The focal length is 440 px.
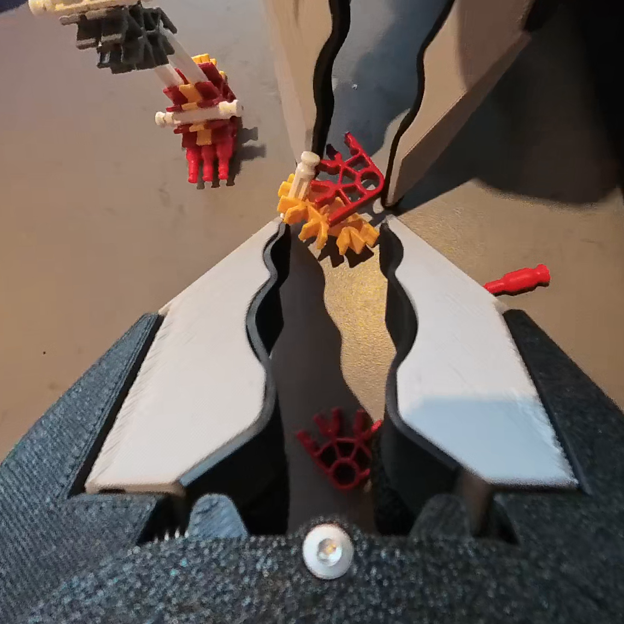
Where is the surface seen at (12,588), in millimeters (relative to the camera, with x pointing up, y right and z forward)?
(-32, -35, 57)

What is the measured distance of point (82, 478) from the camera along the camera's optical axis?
0.223 feet

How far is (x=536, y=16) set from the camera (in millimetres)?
96

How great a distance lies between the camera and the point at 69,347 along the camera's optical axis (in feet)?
0.589

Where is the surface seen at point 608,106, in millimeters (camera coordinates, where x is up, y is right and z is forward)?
(68, 98, 134)

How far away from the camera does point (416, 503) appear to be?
78 mm

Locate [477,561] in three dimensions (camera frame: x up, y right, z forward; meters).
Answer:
(-0.028, 0.019, 0.052)

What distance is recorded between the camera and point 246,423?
73mm

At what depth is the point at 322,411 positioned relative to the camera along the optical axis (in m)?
0.150

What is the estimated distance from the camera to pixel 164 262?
0.174m

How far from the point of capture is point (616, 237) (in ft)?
0.430

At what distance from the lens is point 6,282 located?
0.631ft
